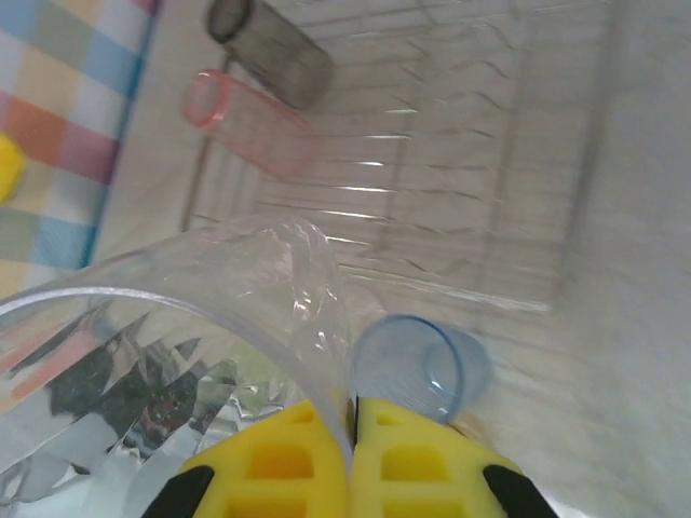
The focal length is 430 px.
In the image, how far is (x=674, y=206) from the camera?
0.35 meters

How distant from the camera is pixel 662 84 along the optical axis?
0.36 meters

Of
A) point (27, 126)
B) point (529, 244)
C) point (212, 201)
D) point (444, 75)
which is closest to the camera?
point (529, 244)

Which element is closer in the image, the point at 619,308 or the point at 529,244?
the point at 619,308

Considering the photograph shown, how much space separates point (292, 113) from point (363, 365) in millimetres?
346

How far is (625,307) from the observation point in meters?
0.35

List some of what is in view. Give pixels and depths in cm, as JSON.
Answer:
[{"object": "pink-red cup", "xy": [243, 124], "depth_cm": 44.9}]

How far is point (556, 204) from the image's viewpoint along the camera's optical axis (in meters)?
0.39

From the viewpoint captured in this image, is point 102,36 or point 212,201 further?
point 102,36

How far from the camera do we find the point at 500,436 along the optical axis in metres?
0.38

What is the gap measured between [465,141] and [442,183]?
50mm

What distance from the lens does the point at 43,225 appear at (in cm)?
73.9

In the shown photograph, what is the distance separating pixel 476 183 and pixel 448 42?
17.3cm

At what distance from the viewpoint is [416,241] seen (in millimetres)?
456

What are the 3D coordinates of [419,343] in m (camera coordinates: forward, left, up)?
(0.294, -0.055, -0.058)

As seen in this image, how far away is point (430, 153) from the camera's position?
0.46 meters

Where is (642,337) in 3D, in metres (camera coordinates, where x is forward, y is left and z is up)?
(0.342, -0.246, -0.063)

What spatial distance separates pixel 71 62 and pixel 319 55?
1.680 ft
